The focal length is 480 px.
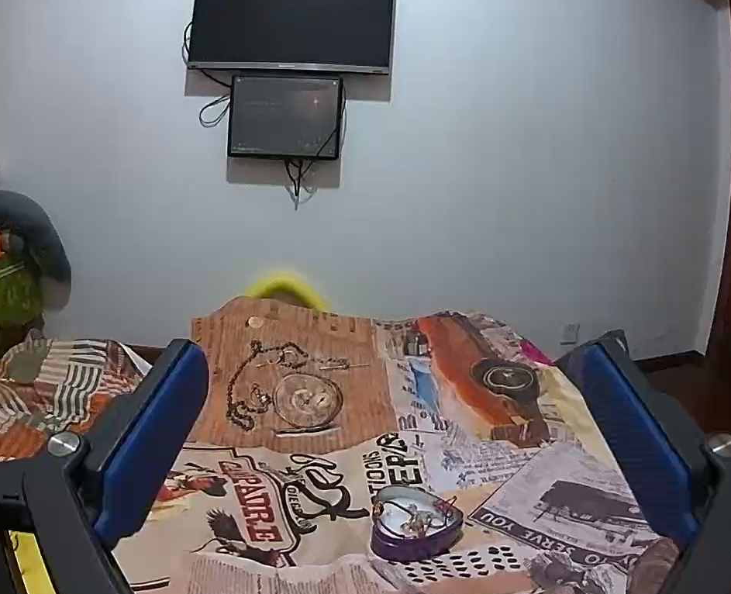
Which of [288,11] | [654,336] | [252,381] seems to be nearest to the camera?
[252,381]

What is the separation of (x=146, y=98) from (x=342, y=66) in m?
0.751

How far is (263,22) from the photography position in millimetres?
1426

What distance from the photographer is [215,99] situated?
1.559 metres

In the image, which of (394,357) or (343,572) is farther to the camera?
(394,357)

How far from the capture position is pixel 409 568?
0.430 meters

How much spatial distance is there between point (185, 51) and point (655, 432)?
1.829m

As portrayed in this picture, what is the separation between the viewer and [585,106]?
168.3 centimetres

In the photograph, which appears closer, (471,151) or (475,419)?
(475,419)

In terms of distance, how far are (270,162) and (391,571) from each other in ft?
4.862

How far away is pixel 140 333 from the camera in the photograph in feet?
5.836

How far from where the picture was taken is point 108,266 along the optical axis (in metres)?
1.688

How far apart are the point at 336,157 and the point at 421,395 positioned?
3.215 feet

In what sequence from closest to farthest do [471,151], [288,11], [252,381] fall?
[252,381] < [288,11] < [471,151]

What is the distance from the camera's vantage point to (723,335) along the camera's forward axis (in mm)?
1864

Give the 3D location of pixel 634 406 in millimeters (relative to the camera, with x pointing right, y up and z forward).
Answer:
(58, -27, 92)

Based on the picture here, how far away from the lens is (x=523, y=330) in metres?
1.944

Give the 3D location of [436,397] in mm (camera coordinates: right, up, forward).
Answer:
(138, -201, 925)

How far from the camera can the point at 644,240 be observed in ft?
6.181

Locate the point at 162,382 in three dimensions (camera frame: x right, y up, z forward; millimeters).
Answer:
(-48, -22, 105)

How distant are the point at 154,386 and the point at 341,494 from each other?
496 mm

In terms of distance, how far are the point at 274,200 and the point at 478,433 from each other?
3.824ft

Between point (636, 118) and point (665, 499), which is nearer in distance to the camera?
point (665, 499)
